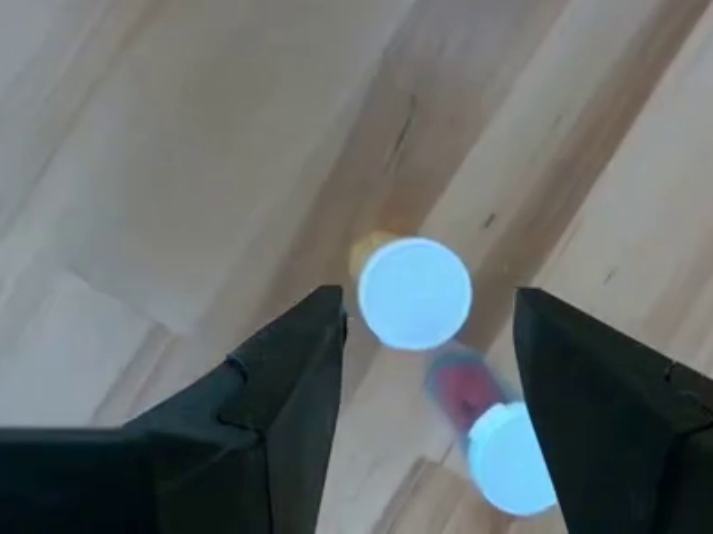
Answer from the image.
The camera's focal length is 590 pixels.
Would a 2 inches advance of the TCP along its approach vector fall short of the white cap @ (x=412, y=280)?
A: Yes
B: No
B
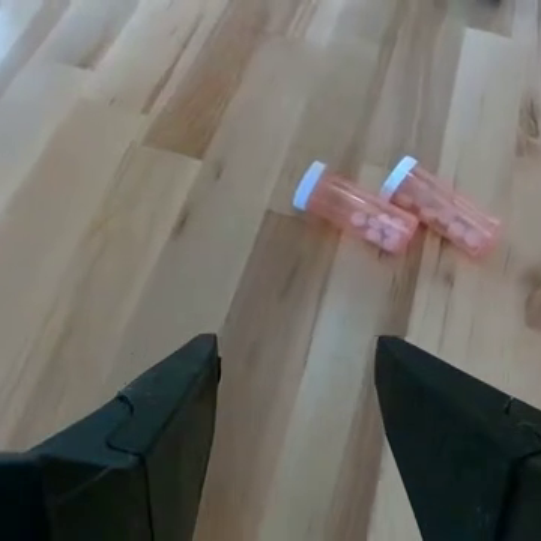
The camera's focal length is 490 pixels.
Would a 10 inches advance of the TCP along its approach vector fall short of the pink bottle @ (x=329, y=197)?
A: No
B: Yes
A
